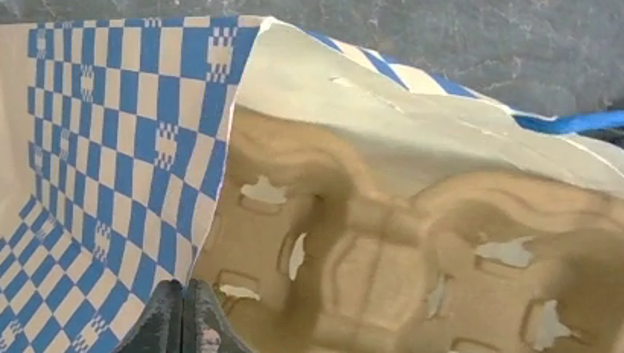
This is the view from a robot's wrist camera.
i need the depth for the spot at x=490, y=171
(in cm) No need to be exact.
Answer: around 25 cm
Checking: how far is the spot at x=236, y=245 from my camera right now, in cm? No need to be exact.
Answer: around 26 cm
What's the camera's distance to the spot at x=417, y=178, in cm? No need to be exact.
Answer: around 26 cm
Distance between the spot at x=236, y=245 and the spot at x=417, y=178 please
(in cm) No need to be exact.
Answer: around 7 cm
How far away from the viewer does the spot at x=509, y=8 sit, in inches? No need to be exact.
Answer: around 27 in
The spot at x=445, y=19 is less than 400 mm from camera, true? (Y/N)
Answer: N
